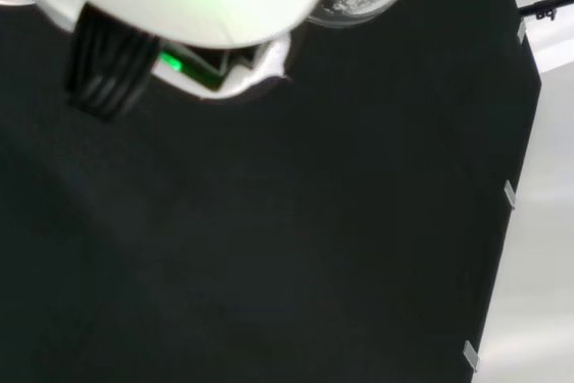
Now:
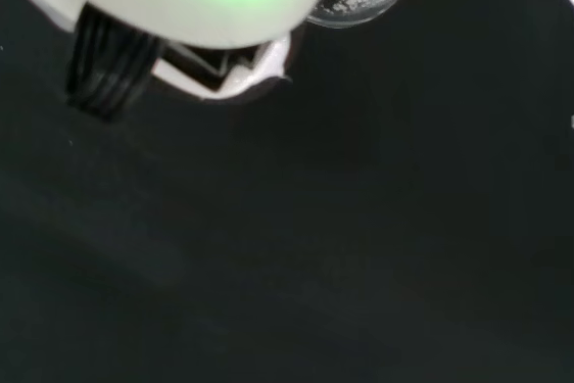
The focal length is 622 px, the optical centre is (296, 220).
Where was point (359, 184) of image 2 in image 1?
[317, 191]
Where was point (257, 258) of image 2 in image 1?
[210, 237]
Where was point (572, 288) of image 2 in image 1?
[459, 334]
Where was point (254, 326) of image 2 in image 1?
[189, 300]
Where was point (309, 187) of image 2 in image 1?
[274, 181]
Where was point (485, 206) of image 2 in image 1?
[413, 241]
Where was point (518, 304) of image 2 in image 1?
[412, 337]
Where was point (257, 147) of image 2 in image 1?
[240, 130]
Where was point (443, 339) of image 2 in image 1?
[344, 353]
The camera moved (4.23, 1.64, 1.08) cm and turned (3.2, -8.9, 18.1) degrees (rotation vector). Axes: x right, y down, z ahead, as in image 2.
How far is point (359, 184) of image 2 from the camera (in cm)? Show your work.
Match in image 1: (317, 191)
Lens distortion: small
Without the rotation = (317, 191) rotated by (-3.2, 8.9, -18.1) degrees = (409, 205)
Parallax in x = 409 − 359 = 50 px
Pixels from centre = 409 − 296 = 113 px
Depth = (focal length × move right − pixels from centre × move ahead) / parallax = (622 × 4.23 − 113 × 1.08) / 50 = (2631.06 − 122.04) / 50 = 2509.02 / 50 = 50.2 cm
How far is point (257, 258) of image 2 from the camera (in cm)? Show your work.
Match in image 1: (210, 237)
Lens distortion: small
Without the rotation = (210, 237) rotated by (-3.2, 8.9, -18.1) degrees = (320, 282)
Parallax in x = 320 − 257 = 63 px
Pixels from centre = 320 − 296 = 24 px
Depth = (focal length × move right − pixels from centre × move ahead) / parallax = (622 × 4.23 − 24 × 1.08) / 63 = (2631.06 − 25.92) / 63 = 2605.14 / 63 = 41.4 cm
